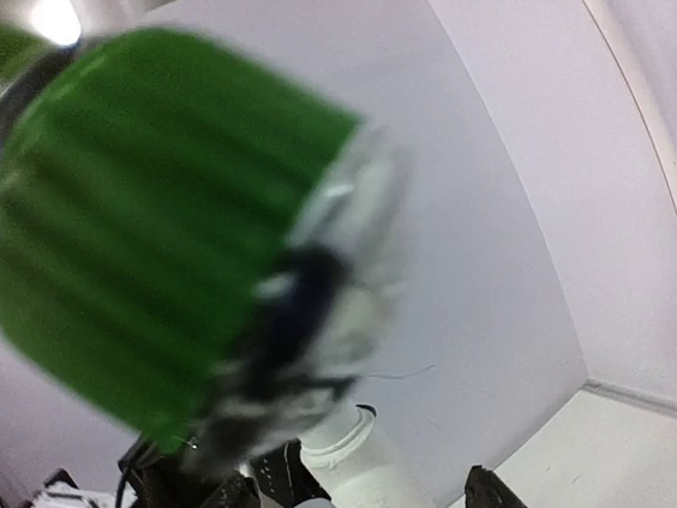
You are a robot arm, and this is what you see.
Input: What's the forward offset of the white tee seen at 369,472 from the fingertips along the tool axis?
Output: 1.3 inches
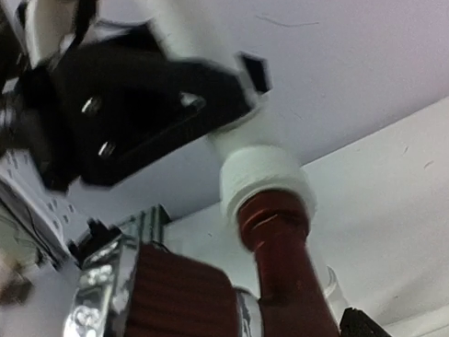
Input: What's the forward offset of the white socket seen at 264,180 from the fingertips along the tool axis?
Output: 1.6 inches
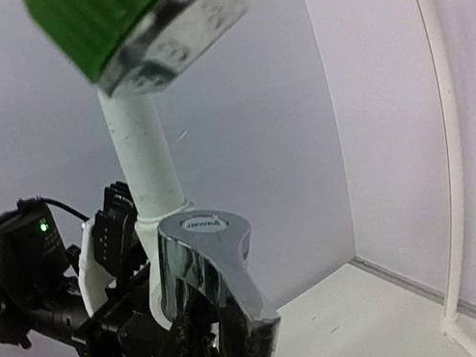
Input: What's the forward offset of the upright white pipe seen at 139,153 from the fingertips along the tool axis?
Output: 2.8 inches
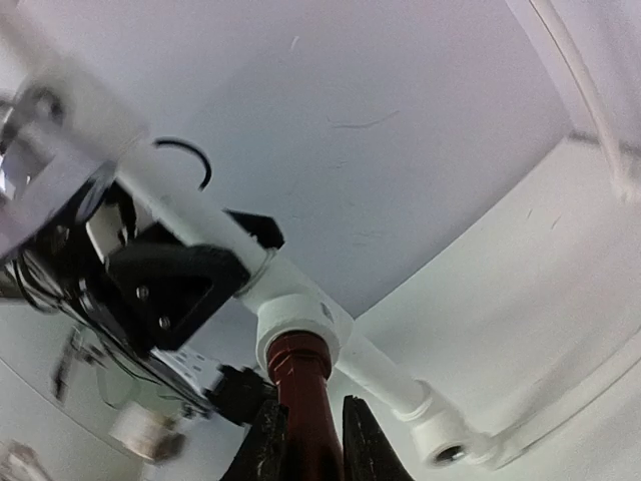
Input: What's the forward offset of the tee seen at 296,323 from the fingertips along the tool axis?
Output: 2.0 inches
